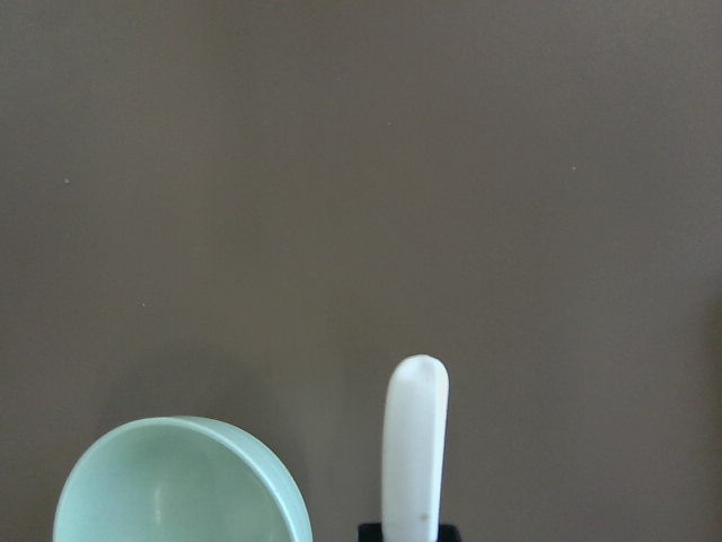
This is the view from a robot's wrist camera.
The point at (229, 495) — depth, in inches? Looks like 11.1 inches.
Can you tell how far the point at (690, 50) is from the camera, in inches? 9.3 inches.
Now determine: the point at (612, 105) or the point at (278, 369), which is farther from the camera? The point at (278, 369) is further.
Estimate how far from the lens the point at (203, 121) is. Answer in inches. It's about 11.9 inches away.
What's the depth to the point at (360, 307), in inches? Its depth is about 10.9 inches.
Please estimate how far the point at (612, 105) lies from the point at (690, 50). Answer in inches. It comes to 1.6 inches.
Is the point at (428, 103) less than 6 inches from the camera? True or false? False.
